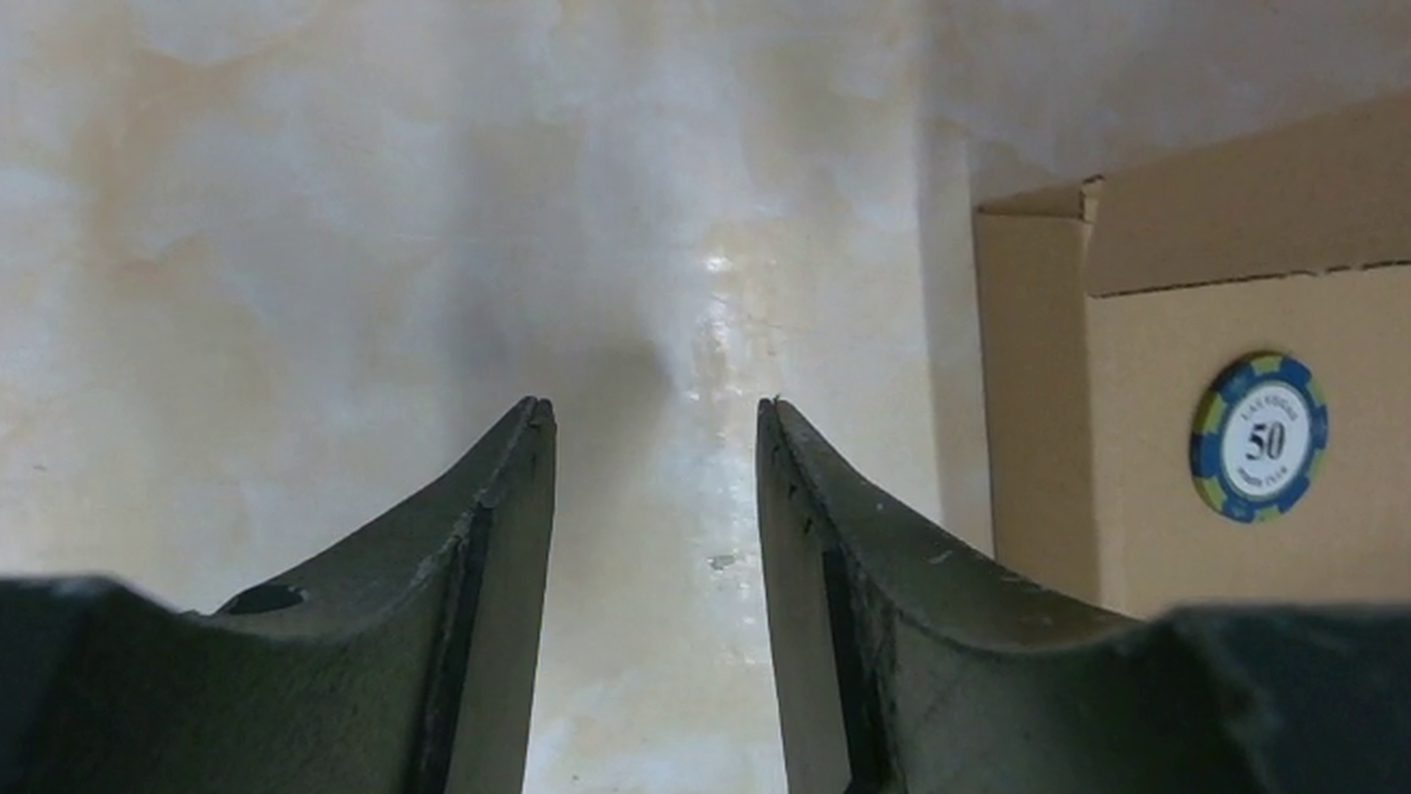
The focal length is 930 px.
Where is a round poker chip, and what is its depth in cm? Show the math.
Position in the image: (1263, 414)
Edge pixels: (1259, 353), (1259, 521)
Size in pixels = 521 - 353 = 168 px
Actual size ≈ 4.0 cm
Depth = focal length × actual size / size in pixels = 930 × 4.0 / 168 = 22.1 cm
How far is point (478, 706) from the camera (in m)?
0.08
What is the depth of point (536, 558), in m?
0.12
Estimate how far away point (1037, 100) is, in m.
0.19
